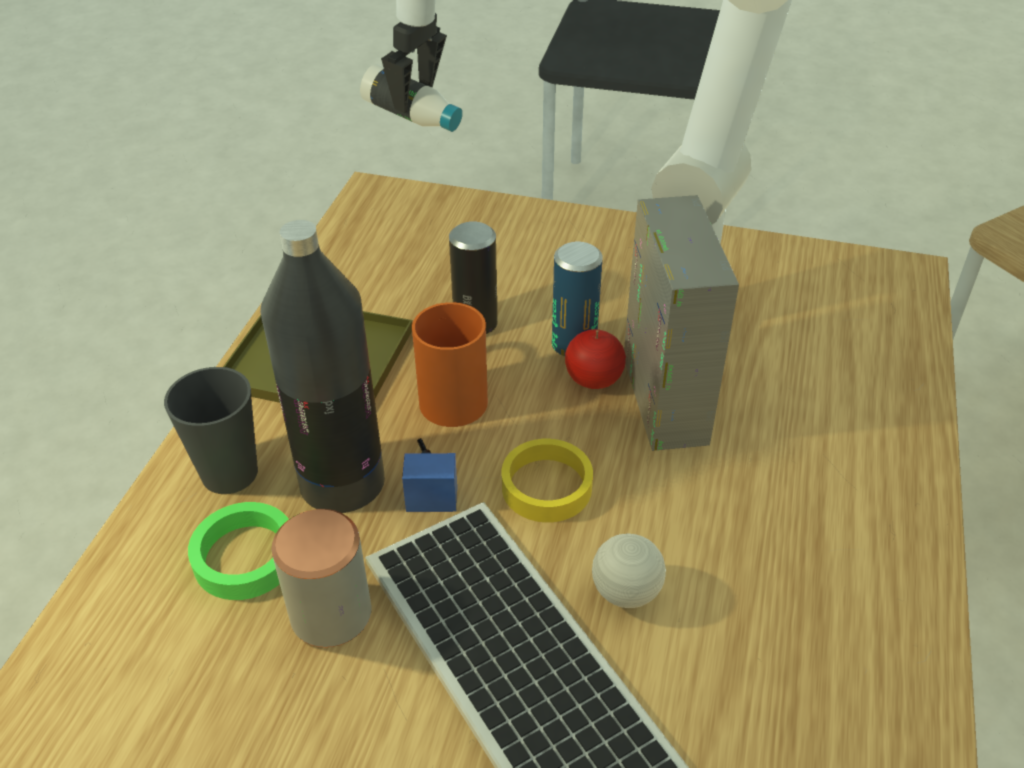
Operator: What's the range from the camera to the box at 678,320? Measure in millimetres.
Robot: ~976 millimeters
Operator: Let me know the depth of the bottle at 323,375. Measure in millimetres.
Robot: ~911 millimeters
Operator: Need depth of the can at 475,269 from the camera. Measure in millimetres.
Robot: ~1161 millimeters
